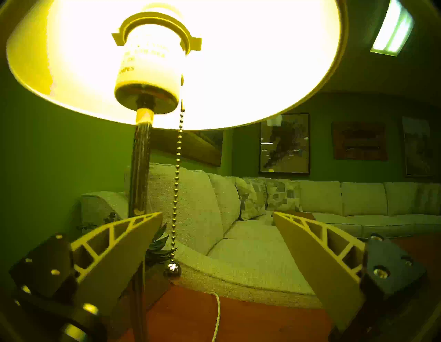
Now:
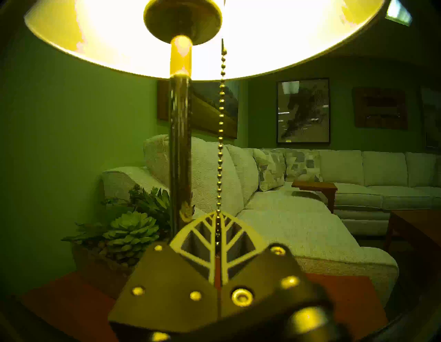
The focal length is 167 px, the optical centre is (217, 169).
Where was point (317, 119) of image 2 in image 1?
[299, 150]
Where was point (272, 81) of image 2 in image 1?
hidden
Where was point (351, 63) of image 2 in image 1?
[331, 99]
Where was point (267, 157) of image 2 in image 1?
[248, 187]
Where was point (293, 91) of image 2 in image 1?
[275, 124]
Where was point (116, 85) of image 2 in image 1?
hidden
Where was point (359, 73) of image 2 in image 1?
[338, 108]
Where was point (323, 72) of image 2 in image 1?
[304, 107]
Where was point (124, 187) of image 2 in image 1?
[101, 212]
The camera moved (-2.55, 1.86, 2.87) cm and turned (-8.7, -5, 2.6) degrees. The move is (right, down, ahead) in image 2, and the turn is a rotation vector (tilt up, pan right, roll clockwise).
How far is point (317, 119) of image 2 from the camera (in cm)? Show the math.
Match in image 1: (299, 150)
Lens distortion: too large to triangulate
Depth by eye: about 232.3 cm
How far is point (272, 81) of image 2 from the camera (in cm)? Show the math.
Match in image 1: hidden, so can't triangulate
Depth by eye: about 254.8 cm
